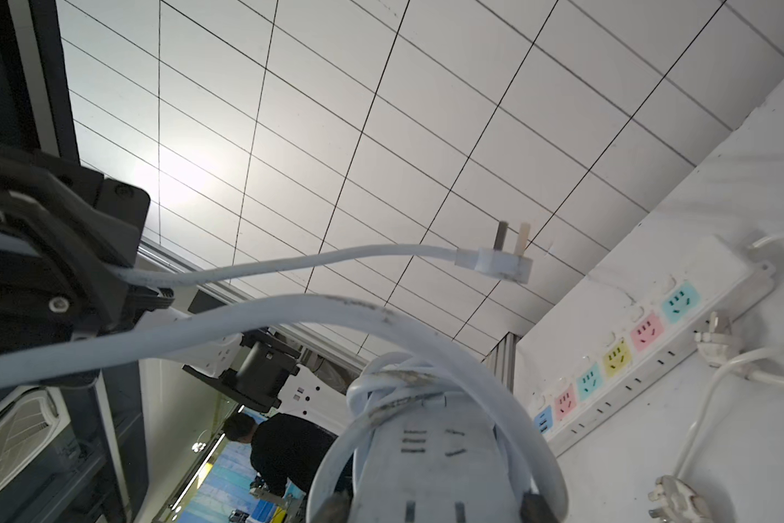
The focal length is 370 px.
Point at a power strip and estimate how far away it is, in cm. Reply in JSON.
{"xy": [720, 282], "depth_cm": 33.3}
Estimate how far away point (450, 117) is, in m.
0.560
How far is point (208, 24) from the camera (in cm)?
55.1
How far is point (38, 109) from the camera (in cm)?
158.6
